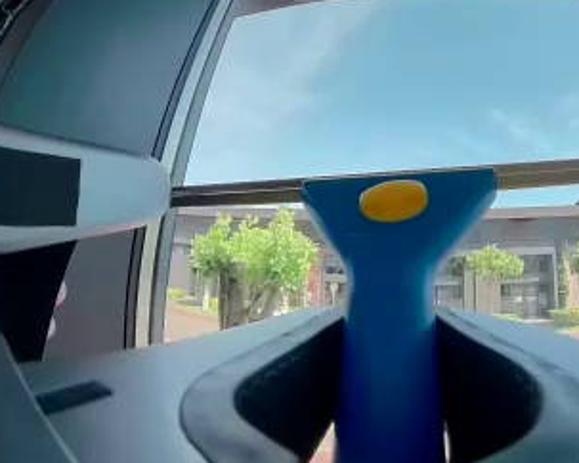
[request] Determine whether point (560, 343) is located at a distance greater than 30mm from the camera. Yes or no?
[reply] Yes
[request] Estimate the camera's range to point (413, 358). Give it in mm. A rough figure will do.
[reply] ~83mm
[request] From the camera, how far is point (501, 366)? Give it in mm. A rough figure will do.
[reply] ~60mm
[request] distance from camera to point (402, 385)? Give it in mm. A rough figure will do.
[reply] ~82mm
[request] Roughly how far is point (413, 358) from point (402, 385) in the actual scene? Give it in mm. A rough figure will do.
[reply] ~9mm
